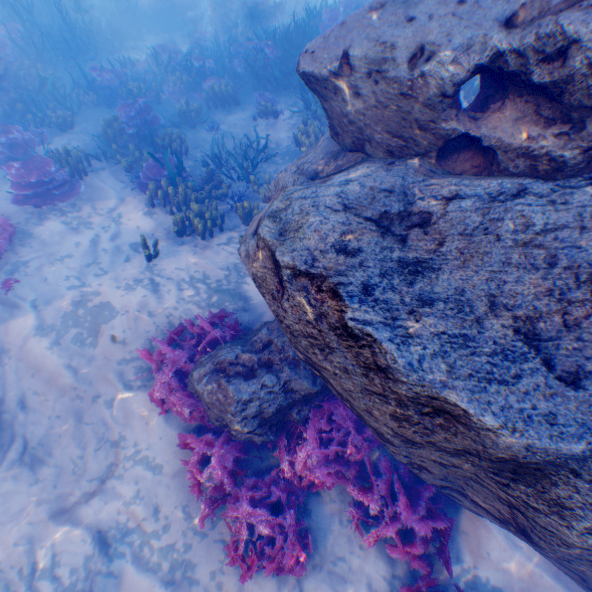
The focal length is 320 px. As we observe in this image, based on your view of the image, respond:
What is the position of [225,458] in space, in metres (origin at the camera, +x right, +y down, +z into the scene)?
(-1.14, 2.62, 5.10)

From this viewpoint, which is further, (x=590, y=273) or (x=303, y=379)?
(x=303, y=379)

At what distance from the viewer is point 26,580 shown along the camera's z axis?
4523mm

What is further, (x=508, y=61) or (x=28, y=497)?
(x=28, y=497)

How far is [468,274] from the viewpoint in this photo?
10.5ft

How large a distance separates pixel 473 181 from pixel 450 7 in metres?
1.83

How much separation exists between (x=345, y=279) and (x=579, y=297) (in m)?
2.08

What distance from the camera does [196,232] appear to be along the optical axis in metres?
7.97

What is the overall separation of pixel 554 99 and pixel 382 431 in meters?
3.83

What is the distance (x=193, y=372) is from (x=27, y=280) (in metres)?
4.78

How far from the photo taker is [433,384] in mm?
2752

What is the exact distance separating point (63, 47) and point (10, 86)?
4152mm

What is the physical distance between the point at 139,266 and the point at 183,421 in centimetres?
374

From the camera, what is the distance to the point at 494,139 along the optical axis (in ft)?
12.0

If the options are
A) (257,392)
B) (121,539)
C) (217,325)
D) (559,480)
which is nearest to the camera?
(559,480)

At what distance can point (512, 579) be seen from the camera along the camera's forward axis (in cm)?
459

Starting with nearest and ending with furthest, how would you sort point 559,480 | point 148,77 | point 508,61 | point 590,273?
point 559,480 < point 590,273 < point 508,61 < point 148,77

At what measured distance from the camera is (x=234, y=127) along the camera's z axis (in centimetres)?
1074

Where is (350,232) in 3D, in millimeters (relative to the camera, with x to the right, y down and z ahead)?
(589, -687, 3500)

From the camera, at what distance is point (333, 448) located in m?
4.80

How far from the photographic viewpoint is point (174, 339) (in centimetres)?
619

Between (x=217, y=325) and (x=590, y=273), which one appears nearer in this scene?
(x=590, y=273)

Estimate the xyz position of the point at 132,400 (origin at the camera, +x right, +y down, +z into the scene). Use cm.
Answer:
(-301, 192, 578)
